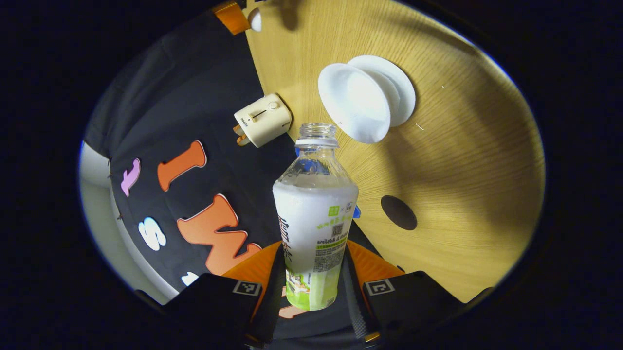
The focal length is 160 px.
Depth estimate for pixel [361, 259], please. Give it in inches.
~4.3 inches
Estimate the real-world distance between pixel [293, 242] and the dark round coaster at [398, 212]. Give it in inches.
~10.9 inches
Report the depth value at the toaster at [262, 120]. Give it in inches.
~16.9 inches
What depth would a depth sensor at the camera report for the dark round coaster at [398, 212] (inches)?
~11.6 inches
